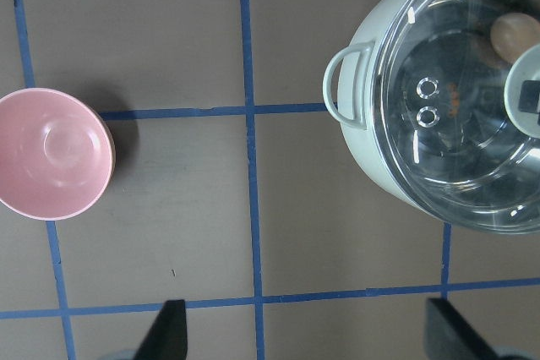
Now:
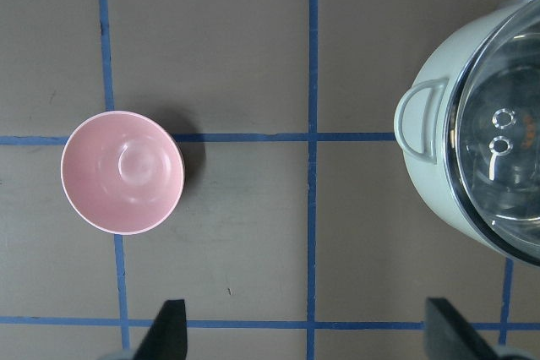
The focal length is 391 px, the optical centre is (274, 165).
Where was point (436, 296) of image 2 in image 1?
[379, 263]
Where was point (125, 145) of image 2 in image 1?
[48, 126]
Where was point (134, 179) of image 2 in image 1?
[62, 161]
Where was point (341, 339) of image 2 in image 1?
[290, 311]
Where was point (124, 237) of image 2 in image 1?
[57, 224]
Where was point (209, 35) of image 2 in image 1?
[133, 4]
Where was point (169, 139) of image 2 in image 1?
[94, 116]
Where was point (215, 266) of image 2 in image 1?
[156, 248]
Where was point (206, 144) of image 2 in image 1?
[138, 121]
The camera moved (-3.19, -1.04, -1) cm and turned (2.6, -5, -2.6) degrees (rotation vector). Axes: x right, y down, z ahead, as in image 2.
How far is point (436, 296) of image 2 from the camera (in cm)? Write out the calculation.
In image 1: (379, 263)
Lens distortion: small
Corrected for the turn = (379, 263) rotated by (-2.6, 5, 2.6) degrees = (413, 291)
Disparity in x = 413 - 436 = -23 px
Pixels from centre = 413 - 274 = 139 px
Depth = (focal length · move right - pixels from centre · move ahead) / disparity = (391 · (-3.19) - 139 · (-1)) / (-23) = (-1247.29 - (-139)) / (-23) = -1108.29 / (-23) = 48.2 cm
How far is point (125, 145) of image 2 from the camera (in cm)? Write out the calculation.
In image 1: (48, 126)
Lens distortion: small
Corrected for the turn = (48, 126) rotated by (-2.6, 5, 2.6) degrees = (94, 136)
Disparity in x = 94 - 125 = -31 px
Pixels from centre = 94 - 274 = -180 px
Depth = (focal length · move right - pixels from centre · move ahead) / disparity = (391 · (-3.19) - (-180) · (-1)) / (-31) = (-1247.29 - 180) / (-31) = -1427.29 / (-31) = 46.0 cm
